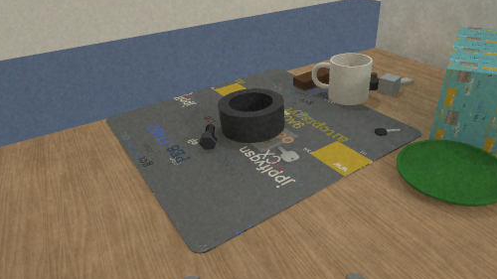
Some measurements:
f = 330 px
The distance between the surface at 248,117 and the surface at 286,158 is 89 millimetres.
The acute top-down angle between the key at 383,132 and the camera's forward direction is 87°.
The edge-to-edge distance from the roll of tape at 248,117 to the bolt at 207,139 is 11 millimetres.
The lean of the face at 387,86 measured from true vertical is 0°.
